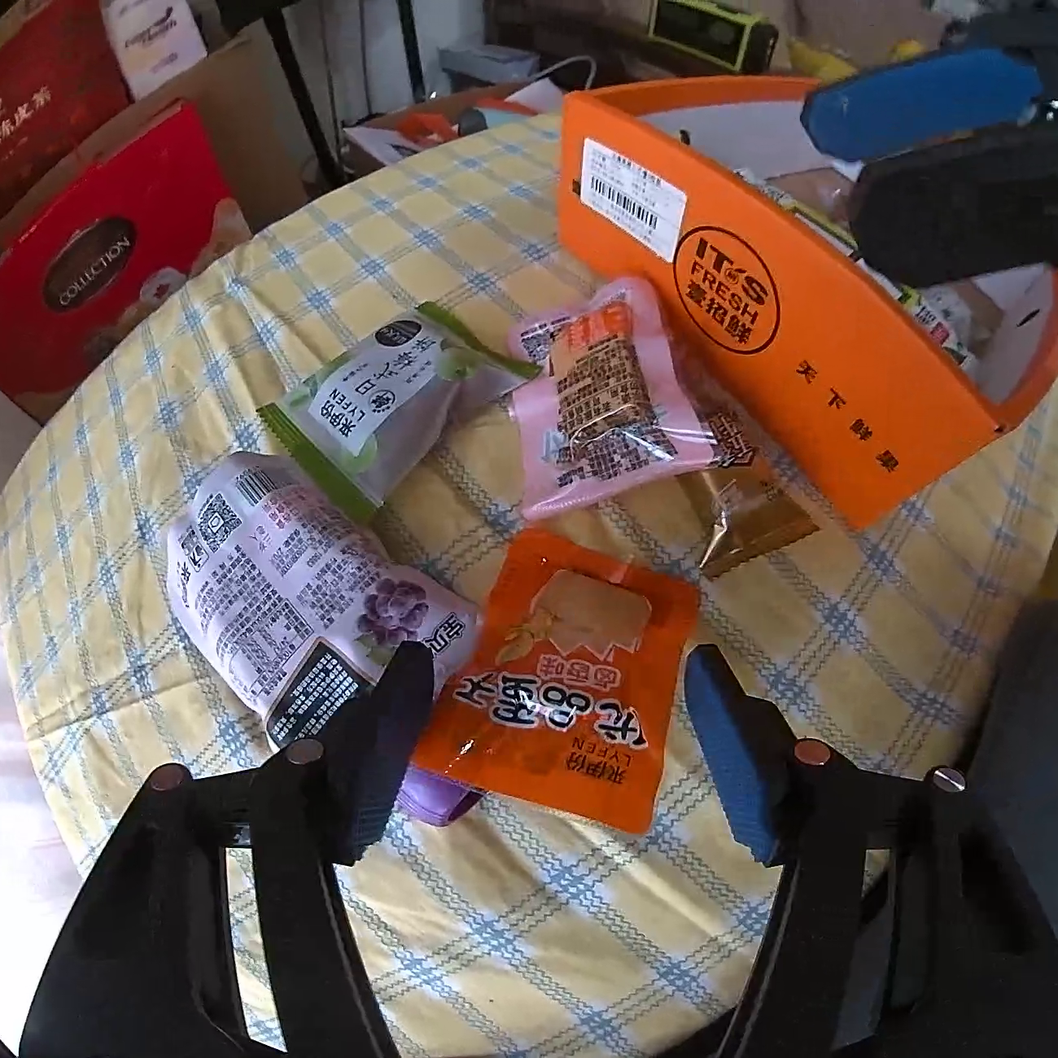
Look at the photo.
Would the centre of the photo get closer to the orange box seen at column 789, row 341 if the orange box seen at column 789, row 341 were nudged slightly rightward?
no

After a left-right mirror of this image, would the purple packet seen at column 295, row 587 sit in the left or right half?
right

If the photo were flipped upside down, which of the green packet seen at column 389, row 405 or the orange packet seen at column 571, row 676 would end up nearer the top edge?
the orange packet

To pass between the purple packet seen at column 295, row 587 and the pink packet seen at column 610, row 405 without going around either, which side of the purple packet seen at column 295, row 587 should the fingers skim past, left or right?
right

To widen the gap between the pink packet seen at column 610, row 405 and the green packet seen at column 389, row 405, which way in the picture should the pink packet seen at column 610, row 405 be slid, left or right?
right

